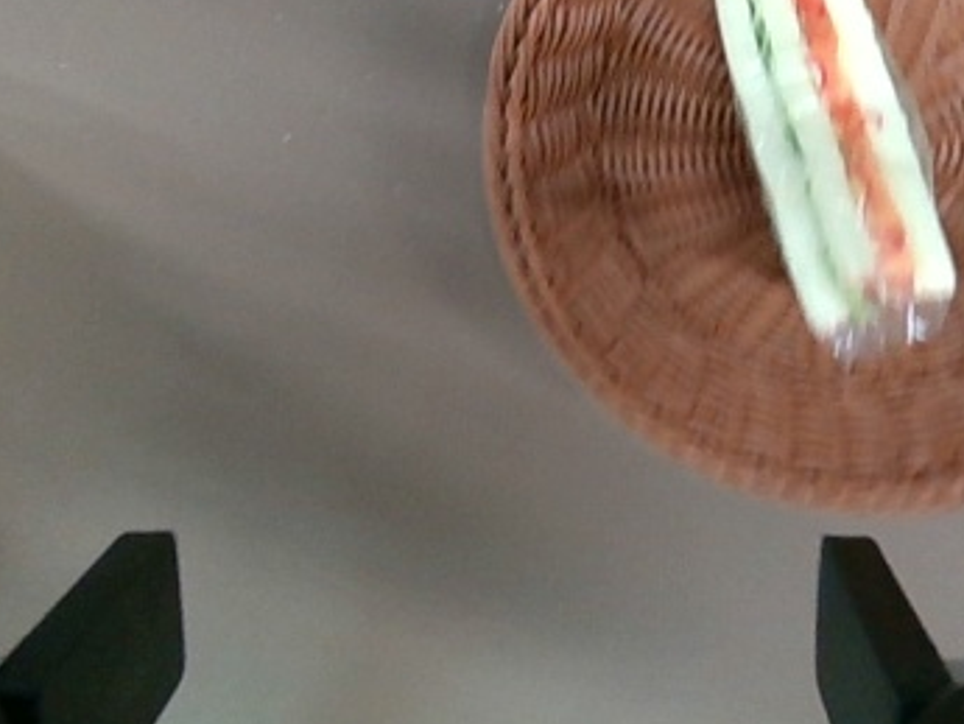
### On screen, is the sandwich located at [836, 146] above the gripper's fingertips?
Yes.

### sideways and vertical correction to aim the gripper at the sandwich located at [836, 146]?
Right: 0.09 m / up: 0.04 m.

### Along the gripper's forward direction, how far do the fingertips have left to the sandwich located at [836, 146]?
0.19 m.

